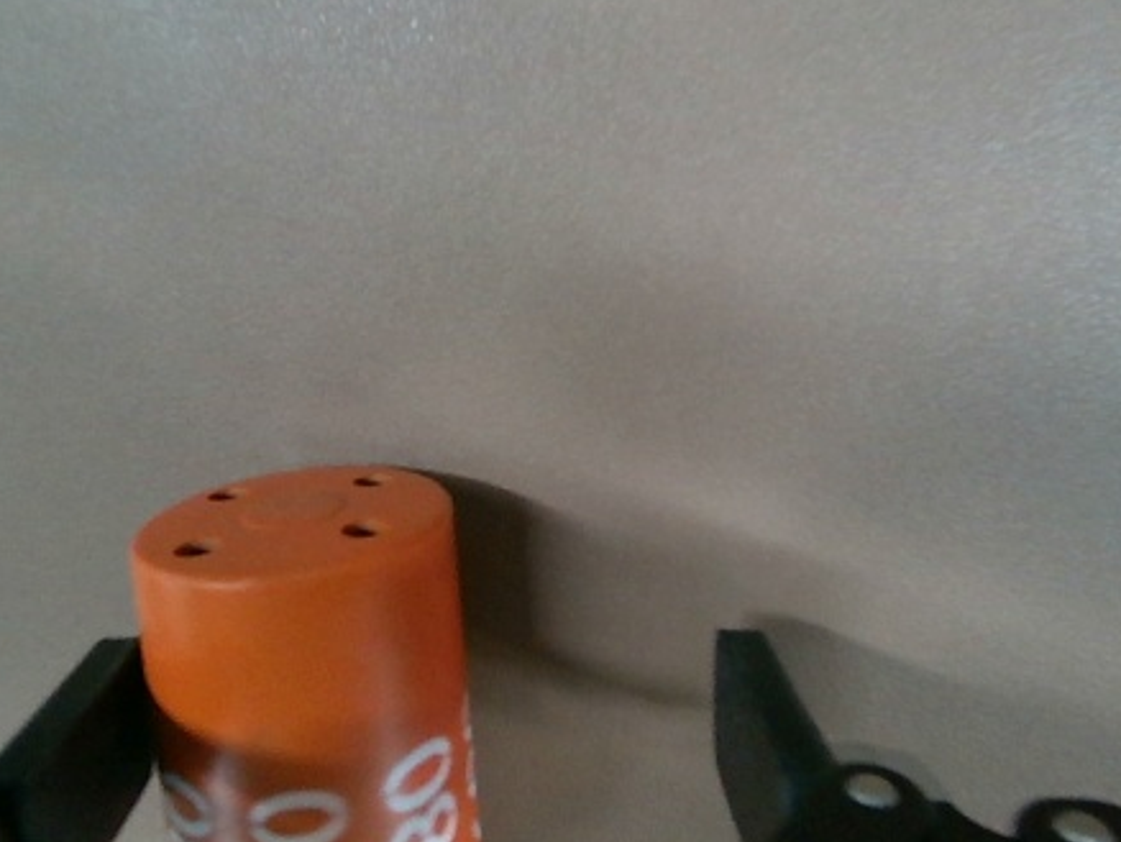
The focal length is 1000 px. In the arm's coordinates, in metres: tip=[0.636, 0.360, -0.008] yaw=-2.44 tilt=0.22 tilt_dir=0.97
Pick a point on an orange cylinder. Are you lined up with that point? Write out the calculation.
Orange cylinder: at (303, 671)
Where the gripper would land: (437, 659)
Gap right in the picture ≈ -0.005 m
Gap up in the picture ≈ 0.021 m
Picture right, in the arm's axes = (cos(yaw), sin(yaw)) = (cos(-2.44), sin(-2.44)) = (-0.764, -0.645)
Picture up, in the arm's axes = (-sin(yaw), cos(yaw)) = (0.645, -0.764)
Move = gap right × picture right + gap up × picture up = -0.005 × (-0.764, -0.645) + 0.021 × (0.645, -0.764) = (0.017, -0.013) m
New position = tip + move = (0.636, 0.360) + (0.017, -0.013) = (0.653, 0.347) m
Distance to move = √(0.017² + (-0.013)²) = 0.021 m
Lined up (within 0.02 m)? 0.021 ≥ 0.02, so no
